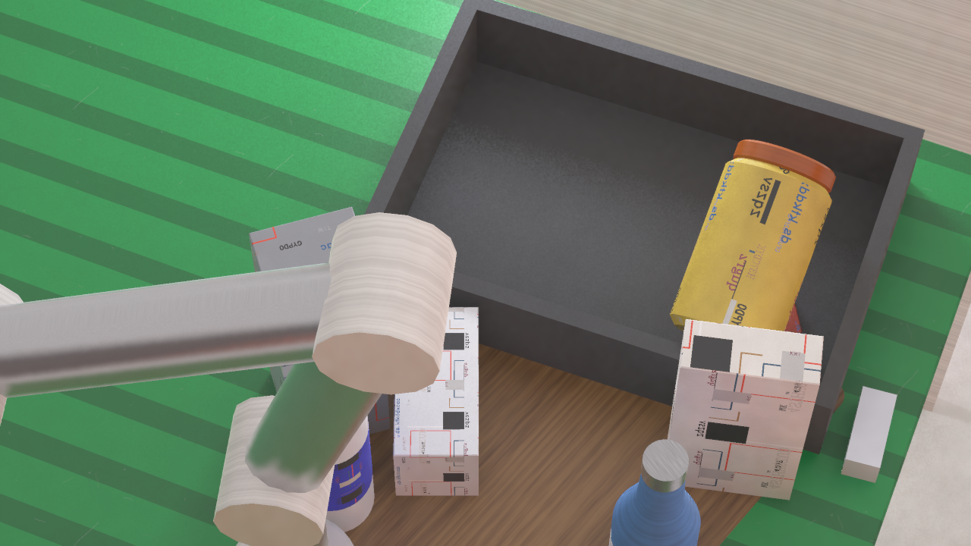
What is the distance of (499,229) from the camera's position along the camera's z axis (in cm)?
192.4

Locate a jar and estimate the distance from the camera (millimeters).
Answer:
(755,239), 1769 millimeters

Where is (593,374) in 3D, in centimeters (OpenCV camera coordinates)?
(8.2, 7.8, 185.1)

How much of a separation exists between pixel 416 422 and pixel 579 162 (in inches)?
11.95

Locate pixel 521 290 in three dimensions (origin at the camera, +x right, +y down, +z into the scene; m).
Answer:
(0.028, 0.013, 1.896)

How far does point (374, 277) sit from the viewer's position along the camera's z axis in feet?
4.448

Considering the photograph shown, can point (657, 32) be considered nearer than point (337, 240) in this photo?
No

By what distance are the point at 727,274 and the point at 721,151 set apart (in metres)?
0.217

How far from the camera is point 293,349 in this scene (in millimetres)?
1385

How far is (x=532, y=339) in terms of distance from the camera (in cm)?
183.8

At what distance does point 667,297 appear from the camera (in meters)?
1.893

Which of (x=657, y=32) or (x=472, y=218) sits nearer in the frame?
(x=472, y=218)

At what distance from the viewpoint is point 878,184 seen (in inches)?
76.61

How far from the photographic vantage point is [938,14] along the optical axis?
2096 millimetres

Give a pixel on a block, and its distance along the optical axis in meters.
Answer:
[868, 434], 1.808 meters

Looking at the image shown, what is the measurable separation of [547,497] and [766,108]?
1.184 feet

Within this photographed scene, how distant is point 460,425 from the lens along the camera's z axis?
1.762m

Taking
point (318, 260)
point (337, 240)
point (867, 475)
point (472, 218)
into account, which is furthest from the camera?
point (472, 218)

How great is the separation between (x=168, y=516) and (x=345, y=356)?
1.584ft
